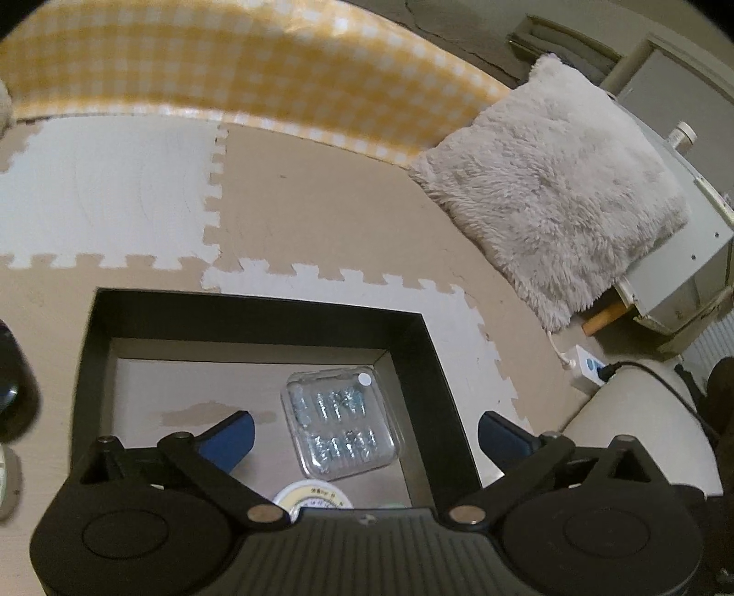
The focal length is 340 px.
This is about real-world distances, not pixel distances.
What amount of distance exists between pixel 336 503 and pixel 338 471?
31 mm

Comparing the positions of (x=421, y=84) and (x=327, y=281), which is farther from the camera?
(x=421, y=84)

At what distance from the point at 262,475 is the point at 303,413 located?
5.1 centimetres

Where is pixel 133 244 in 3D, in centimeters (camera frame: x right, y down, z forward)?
(-19.3, -7.5, 22.9)

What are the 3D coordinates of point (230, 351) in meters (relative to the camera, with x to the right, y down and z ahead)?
(-0.086, 0.011, 0.206)

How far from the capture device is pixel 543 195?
0.404 metres

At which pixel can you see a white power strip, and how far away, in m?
(587, 366), 0.424 m

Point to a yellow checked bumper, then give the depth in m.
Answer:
(229, 68), 0.318 m

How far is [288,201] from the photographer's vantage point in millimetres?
350

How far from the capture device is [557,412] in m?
0.365

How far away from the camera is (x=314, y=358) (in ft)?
0.783

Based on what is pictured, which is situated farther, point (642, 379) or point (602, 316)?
point (602, 316)

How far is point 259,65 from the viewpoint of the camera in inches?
12.83

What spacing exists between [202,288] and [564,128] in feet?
1.662

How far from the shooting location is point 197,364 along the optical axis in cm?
20.3

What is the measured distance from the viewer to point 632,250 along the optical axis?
1.270 feet

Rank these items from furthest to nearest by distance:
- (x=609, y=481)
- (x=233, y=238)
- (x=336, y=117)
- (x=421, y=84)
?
(x=336, y=117)
(x=421, y=84)
(x=233, y=238)
(x=609, y=481)

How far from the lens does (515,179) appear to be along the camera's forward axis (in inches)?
16.38

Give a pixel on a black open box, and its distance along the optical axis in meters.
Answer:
[427,366], 0.216 meters

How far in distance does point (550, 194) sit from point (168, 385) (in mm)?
491
